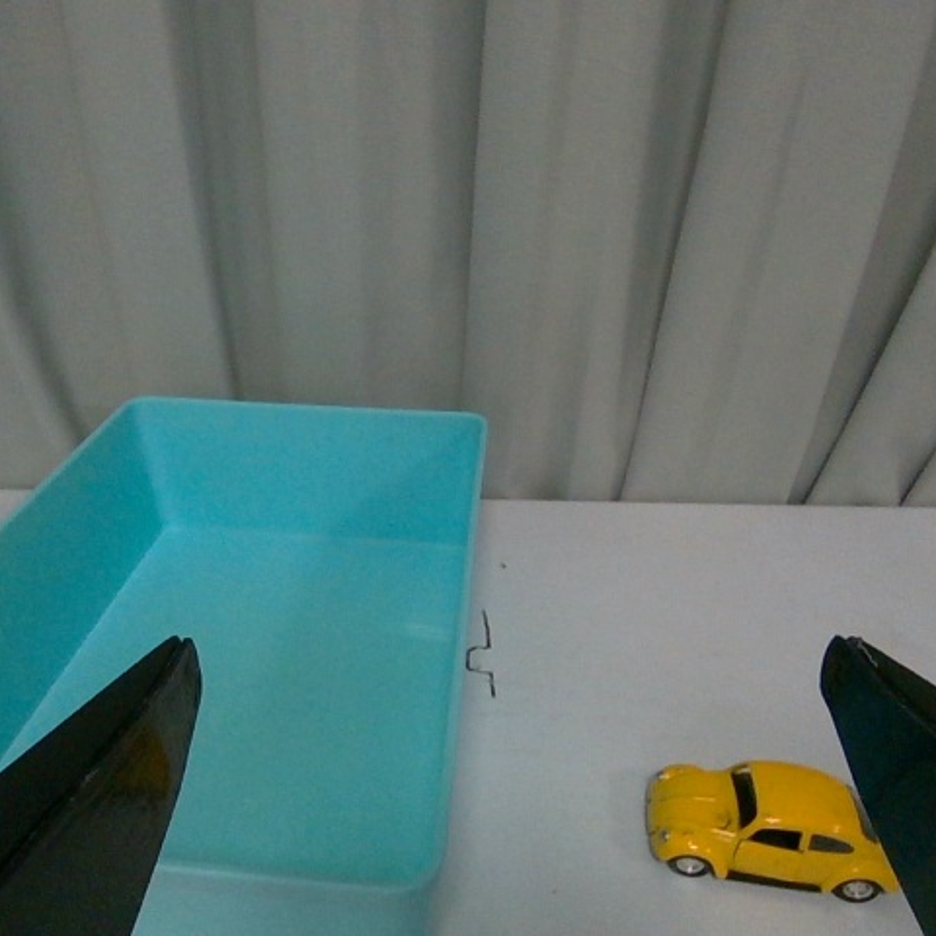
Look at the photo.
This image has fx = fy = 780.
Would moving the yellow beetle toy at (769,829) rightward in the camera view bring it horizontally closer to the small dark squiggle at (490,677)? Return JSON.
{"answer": "no"}
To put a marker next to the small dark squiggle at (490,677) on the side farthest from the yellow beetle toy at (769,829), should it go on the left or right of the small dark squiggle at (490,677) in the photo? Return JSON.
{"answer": "left"}
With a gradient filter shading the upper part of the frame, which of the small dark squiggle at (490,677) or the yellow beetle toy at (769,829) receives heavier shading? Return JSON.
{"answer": "the small dark squiggle"}
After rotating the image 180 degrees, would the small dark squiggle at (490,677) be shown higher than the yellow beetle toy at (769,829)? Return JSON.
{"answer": "no"}
